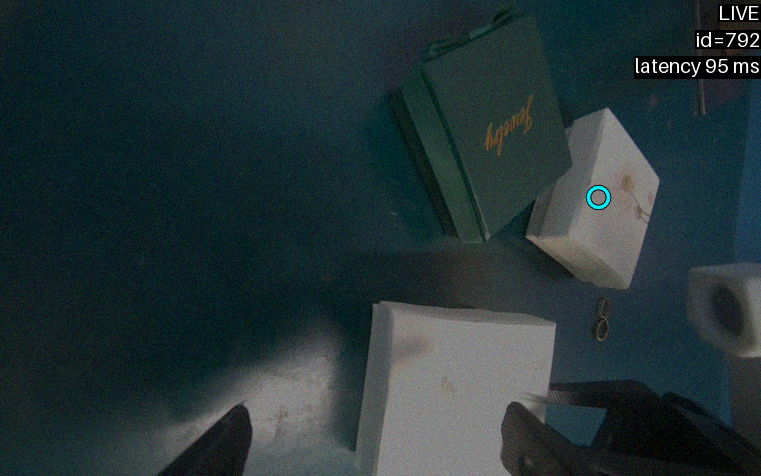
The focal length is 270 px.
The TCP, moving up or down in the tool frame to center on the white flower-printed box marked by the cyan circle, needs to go 4.0 centimetres up.
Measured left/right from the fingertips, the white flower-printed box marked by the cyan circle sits 14.4 centimetres to the right.
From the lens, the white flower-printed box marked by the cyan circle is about 17.2 centimetres away.
